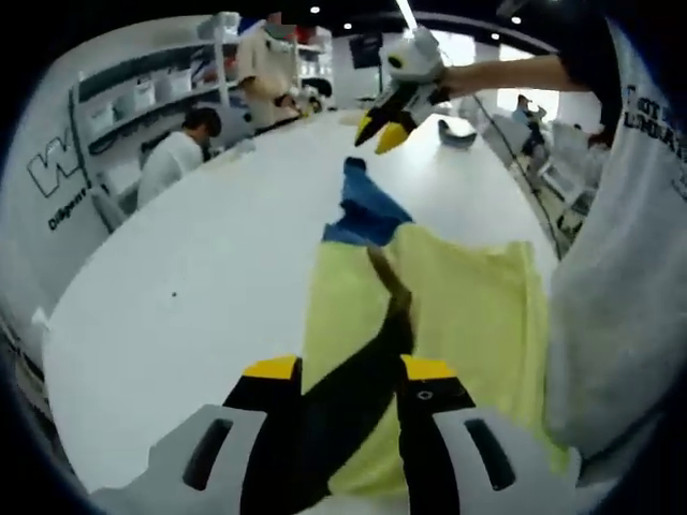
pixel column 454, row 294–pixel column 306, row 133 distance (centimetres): 99.8
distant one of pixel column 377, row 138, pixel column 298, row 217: pixel column 377, row 138
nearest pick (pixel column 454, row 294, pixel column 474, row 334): pixel column 474, row 334
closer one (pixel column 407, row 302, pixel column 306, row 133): pixel column 407, row 302
